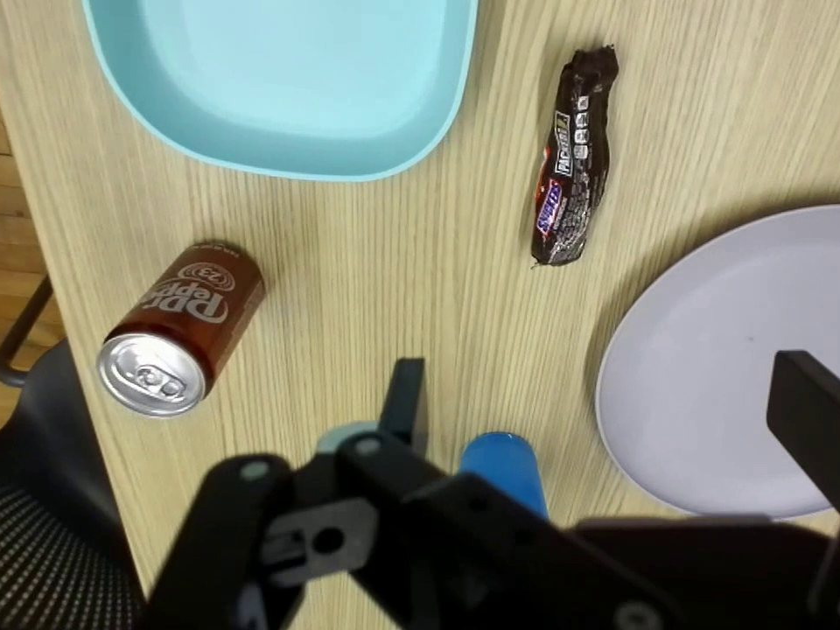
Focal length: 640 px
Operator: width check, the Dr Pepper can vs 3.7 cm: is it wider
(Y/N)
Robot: Y.
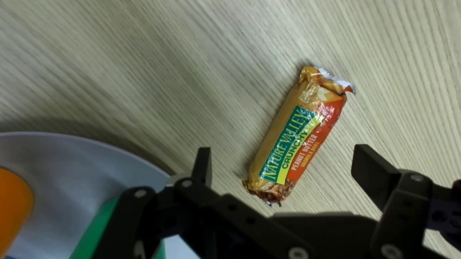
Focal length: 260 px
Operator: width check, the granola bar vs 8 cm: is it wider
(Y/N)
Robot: N.
